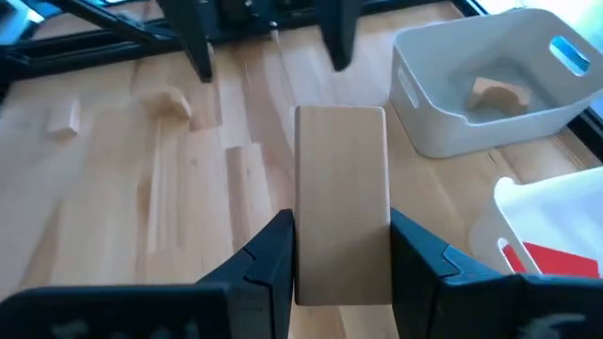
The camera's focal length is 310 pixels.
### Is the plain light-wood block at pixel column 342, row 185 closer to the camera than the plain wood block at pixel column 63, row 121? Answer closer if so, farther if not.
closer

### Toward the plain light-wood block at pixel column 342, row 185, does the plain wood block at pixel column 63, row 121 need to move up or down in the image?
down

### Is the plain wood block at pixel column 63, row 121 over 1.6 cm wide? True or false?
true

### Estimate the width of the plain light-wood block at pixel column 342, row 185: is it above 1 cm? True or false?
true

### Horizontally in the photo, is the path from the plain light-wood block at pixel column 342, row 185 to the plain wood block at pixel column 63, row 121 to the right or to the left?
left

